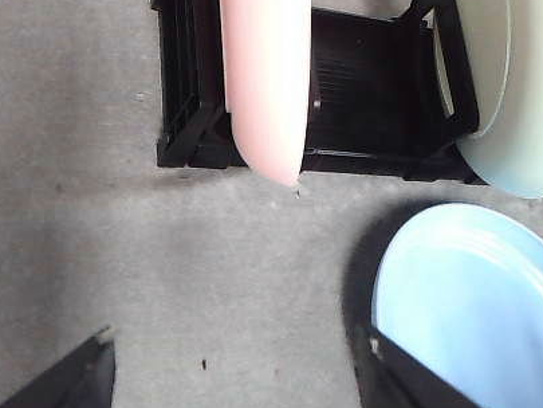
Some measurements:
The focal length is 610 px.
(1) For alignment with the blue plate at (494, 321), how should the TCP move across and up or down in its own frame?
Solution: Right 0.170 meters, down 0.147 meters
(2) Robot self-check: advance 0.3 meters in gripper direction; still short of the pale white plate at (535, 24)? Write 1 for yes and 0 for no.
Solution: 0
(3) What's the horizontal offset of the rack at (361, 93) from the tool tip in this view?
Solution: Right 0.085 meters
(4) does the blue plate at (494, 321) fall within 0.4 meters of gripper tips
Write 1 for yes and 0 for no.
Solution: 1
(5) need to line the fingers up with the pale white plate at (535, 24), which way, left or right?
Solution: Right
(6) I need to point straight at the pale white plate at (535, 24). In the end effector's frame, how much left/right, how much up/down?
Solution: Right 0.131 meters, up 0.048 meters
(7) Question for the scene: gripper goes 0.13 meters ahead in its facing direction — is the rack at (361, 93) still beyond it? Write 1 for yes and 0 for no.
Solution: 1
